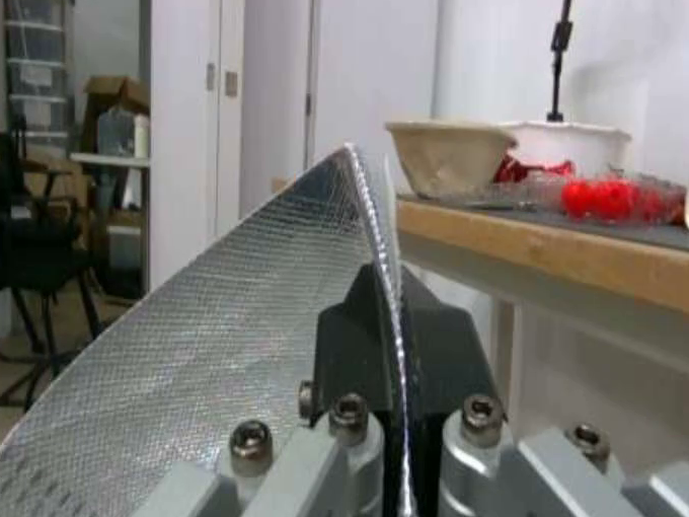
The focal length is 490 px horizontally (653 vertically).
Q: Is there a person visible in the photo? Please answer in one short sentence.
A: No, there is no person visible in the photo.
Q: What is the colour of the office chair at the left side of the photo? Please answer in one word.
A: Black
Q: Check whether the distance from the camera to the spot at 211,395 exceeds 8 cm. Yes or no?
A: Yes.
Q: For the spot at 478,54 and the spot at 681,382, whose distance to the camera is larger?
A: spot at 478,54
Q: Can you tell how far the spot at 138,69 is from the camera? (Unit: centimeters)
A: 403.2
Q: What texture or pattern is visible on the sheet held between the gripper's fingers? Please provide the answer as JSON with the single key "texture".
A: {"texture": "shiny, with a fine grid-like pattern"}
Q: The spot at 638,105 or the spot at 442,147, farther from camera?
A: spot at 638,105
